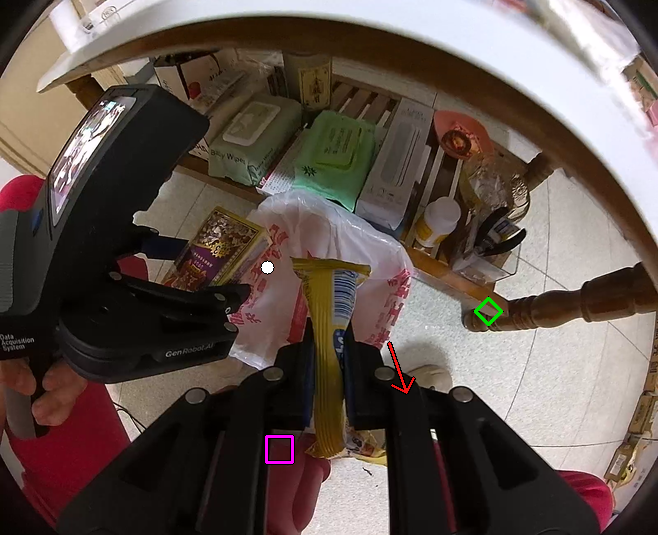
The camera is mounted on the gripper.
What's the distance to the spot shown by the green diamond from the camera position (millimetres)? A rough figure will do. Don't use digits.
Three hundred seventy-five millimetres
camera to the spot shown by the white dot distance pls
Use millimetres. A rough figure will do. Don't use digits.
Four hundred ten millimetres
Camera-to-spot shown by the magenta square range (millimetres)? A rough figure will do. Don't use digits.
Three hundred forty millimetres
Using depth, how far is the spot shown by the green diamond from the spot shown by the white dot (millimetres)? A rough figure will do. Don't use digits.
Three hundred eighty-eight millimetres
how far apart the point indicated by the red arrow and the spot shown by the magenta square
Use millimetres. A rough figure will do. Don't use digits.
Four hundred two millimetres
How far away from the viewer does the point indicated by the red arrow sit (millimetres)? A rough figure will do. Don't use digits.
Sixty-seven millimetres
